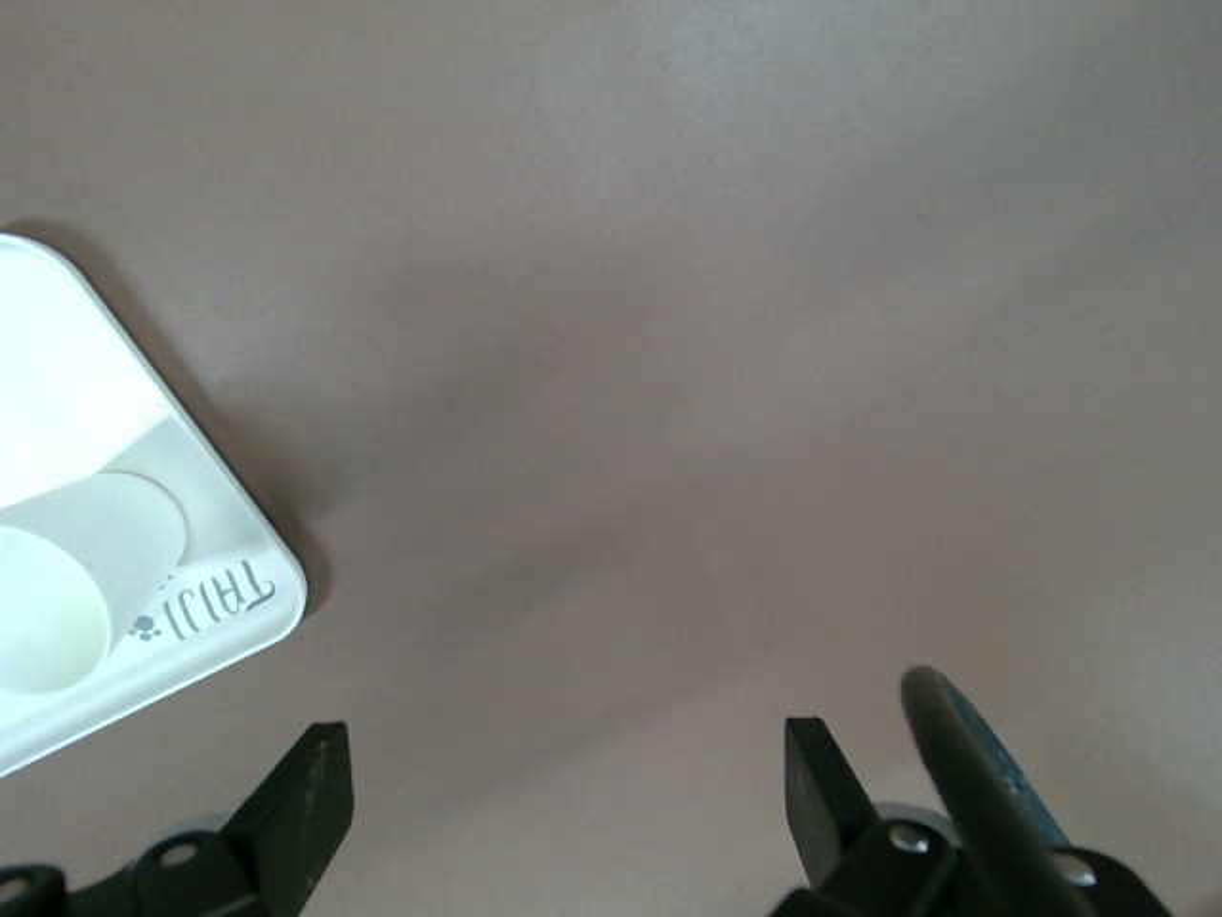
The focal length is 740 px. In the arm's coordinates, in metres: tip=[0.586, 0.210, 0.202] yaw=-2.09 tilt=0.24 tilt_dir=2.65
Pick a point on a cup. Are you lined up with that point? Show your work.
Cup: at (90, 549)
Spot straight below the gripper: (584, 440)
Gap right in the image ≈ -0.194 m
Gap up in the image ≈ -0.018 m
Image right, in the arm's axes = (cos(yaw), sin(yaw)) = (cos(-2.09), sin(-2.09)) = (-0.496, -0.868)
Image up, in the arm's axes = (-sin(yaw), cos(yaw)) = (0.868, -0.496)
Move = gap right × image right + gap up × image up = -0.194 × (-0.496, -0.868) + (-0.018) × (0.868, -0.496) = (0.081, 0.177) m
Target = tip + move = (0.586, 0.210) + (0.081, 0.177) = (0.667, 0.387) m
Distance to move = √(0.081² + 0.177²) = 0.195 m
Lined up (within 0.02 m)? 0.195 ≥ 0.02, so no
